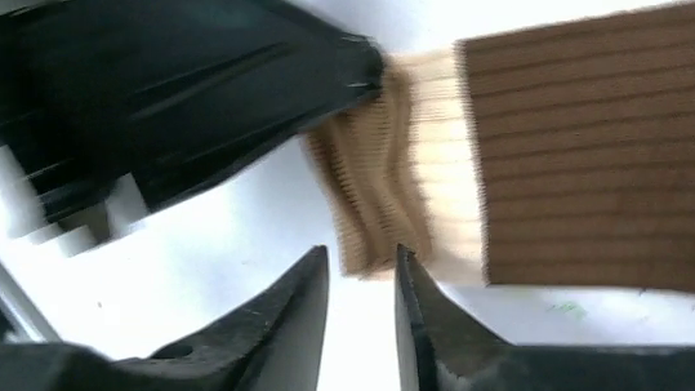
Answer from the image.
The left-right offset of the sock at pixel (600, 150) with respect to the end effector is 6.6cm right.
Moving straight along its axis, the tool tip reaches the level of the sock at pixel (600, 150) after 1.8cm.
